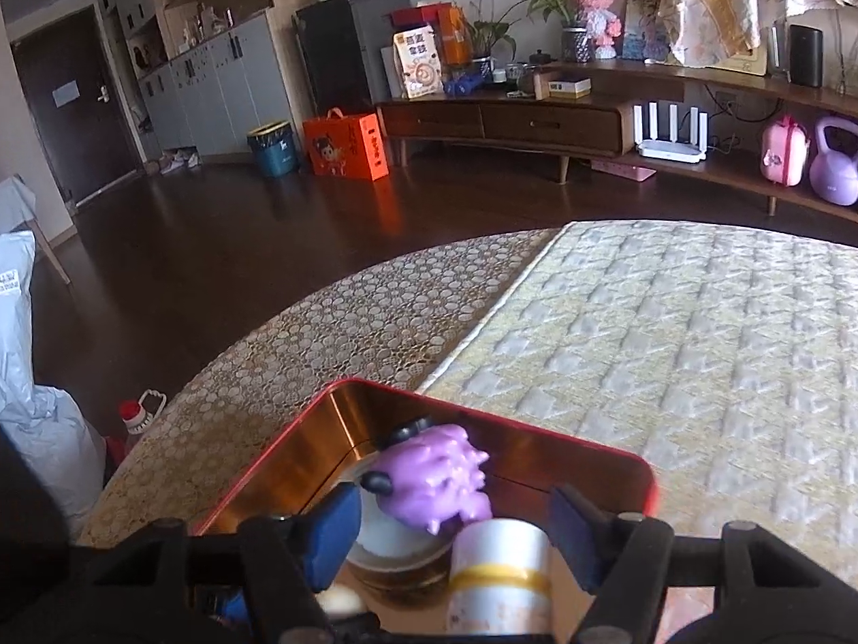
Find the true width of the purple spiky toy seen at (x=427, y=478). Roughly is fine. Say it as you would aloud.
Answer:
Forty-five millimetres.
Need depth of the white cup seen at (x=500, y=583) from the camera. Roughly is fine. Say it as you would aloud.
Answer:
One hundred eighty-five millimetres.
